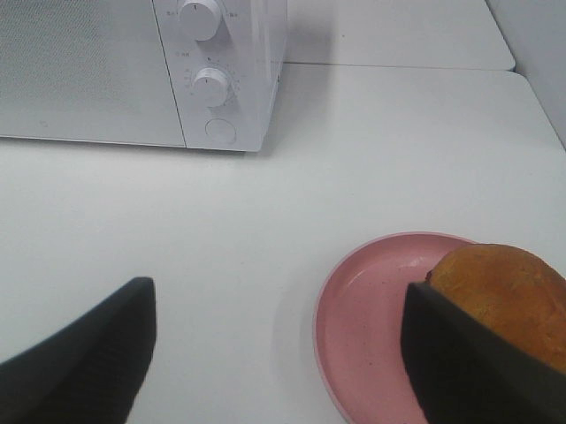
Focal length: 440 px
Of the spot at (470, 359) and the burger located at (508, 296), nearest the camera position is the spot at (470, 359).
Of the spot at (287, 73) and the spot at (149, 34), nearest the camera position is the spot at (149, 34).
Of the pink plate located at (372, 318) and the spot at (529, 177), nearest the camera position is the pink plate located at (372, 318).
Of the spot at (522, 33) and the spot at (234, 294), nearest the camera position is the spot at (234, 294).
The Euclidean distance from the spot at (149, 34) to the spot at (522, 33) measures 0.575 meters.
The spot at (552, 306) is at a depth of 0.282 meters.
